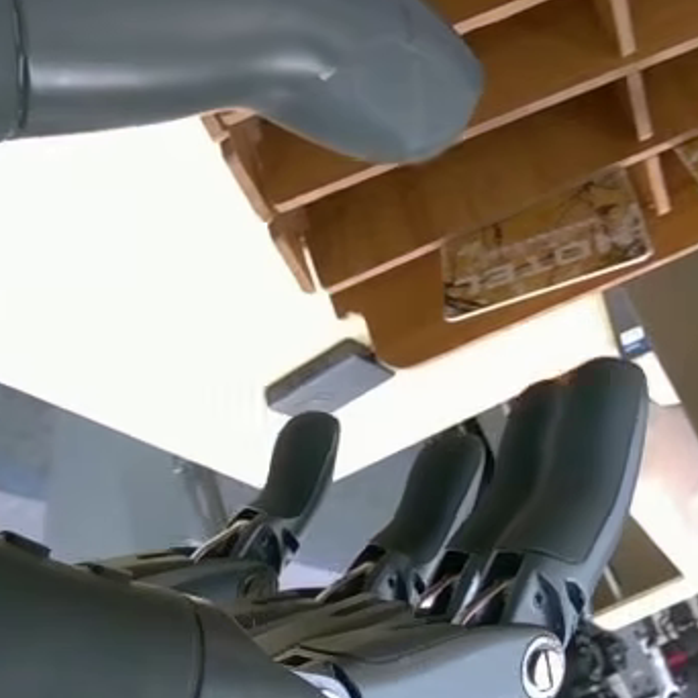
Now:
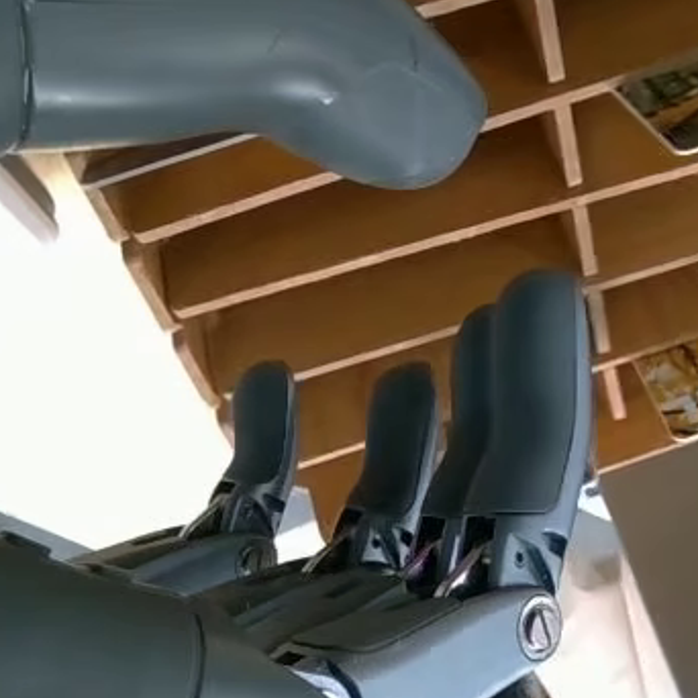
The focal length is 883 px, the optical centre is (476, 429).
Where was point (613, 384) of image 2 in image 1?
[655, 174]
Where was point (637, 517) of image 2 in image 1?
[680, 348]
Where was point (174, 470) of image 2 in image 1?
[217, 353]
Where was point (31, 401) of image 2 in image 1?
[74, 283]
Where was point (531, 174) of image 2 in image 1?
out of view
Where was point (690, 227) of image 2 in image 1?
out of view
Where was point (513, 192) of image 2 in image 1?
out of view
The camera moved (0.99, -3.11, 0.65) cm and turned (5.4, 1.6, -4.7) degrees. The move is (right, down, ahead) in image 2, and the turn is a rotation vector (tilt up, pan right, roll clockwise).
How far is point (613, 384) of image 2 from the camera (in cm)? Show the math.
In image 1: (655, 174)
Lens distortion: small
Without the rotation = (655, 174) rotated by (-5.4, -1.6, 4.7) degrees = (642, 277)
Disparity in y = 277 - 384 = -107 px
Pixels from centre = 277 - 429 = -152 px
Depth = (focal length * move down - pixels from centre * move ahead) / disparity = (883 * (-3.11) - (-152) * 0.65) / (-107) = (-2746.13 - (-98.8)) / (-107) = -2647.33 / (-107) = 24.7 cm
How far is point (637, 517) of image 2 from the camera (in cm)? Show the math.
In image 1: (680, 348)
Lens distortion: small
Without the rotation = (680, 348) rotated by (-5.4, -1.6, 4.7) degrees = (656, 447)
Disparity in y = 447 - 517 = -70 px
Pixels from centre = 447 - 429 = 18 px
Depth = (focal length * move down - pixels from centre * move ahead) / disparity = (883 * (-3.11) - 18 * 0.65) / (-70) = (-2746.13 - 11.7) / (-70) = -2757.83 / (-70) = 39.4 cm
